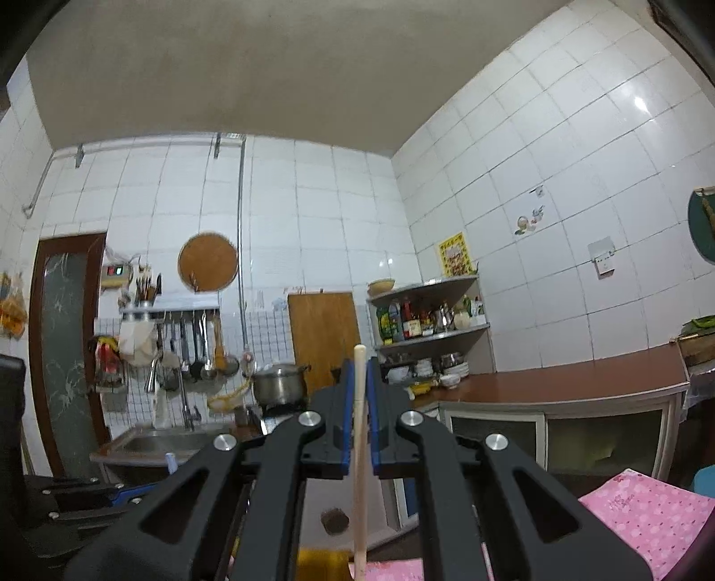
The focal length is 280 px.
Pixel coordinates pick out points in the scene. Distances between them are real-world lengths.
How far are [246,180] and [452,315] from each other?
1.598 meters

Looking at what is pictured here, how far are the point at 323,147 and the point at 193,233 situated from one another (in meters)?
1.269

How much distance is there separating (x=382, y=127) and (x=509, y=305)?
1665 millimetres

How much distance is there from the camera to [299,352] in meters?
1.516

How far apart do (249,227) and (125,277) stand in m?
0.833

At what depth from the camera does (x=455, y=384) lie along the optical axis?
4.703ft

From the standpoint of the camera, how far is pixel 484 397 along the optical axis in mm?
1040

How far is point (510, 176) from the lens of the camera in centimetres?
135.3

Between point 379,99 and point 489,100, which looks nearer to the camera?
point 489,100

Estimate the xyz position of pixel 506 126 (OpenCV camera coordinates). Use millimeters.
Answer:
(923, -1041, 1294)

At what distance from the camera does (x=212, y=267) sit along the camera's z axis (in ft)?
4.578

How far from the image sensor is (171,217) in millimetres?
1347

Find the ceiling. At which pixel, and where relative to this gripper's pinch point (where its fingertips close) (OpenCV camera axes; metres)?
(268, 90), offset (-0.590, -1.374, 1.243)

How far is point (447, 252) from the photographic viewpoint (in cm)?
187.3

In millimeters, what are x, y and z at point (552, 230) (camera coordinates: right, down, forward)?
(1030, -334, 1170)

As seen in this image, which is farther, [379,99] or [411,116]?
[411,116]

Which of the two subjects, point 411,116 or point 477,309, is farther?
point 411,116

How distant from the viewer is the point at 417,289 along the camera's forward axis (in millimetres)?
1653
